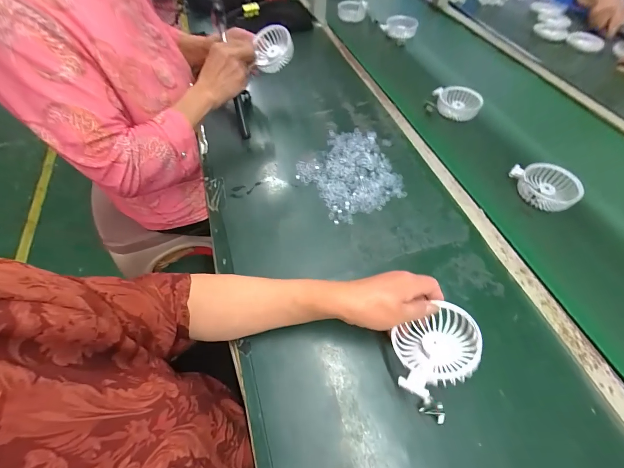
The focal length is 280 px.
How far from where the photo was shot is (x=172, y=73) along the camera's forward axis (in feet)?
1.702

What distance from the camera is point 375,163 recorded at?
0.529 meters

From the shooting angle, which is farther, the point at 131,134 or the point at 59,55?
the point at 131,134

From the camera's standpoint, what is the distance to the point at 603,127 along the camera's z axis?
0.565 meters

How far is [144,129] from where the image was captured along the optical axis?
44.9 cm

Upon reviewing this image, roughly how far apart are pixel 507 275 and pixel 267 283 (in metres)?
0.346

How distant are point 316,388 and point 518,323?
10.87 inches

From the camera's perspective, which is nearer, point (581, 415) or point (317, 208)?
point (581, 415)

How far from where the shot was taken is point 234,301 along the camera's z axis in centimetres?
33.6

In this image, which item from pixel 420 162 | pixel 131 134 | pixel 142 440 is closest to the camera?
pixel 142 440

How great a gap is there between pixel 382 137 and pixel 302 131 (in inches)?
6.46

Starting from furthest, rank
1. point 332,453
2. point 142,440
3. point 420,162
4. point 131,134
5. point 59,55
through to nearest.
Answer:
1. point 420,162
2. point 131,134
3. point 59,55
4. point 332,453
5. point 142,440

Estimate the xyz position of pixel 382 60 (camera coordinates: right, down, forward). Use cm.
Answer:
(22.5, -55.2, 90.0)

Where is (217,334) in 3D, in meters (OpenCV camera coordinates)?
(-0.117, 0.126, 0.353)

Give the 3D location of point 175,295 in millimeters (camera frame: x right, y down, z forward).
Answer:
(-165, 75, 342)

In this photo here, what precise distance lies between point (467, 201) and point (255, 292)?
0.389 m

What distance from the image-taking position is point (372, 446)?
12.34 inches

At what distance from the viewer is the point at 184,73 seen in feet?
1.832

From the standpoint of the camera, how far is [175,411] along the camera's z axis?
24.9 centimetres

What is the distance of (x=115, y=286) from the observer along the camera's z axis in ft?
0.937

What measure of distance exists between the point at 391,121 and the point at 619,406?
54.2 centimetres

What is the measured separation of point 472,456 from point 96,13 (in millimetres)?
724
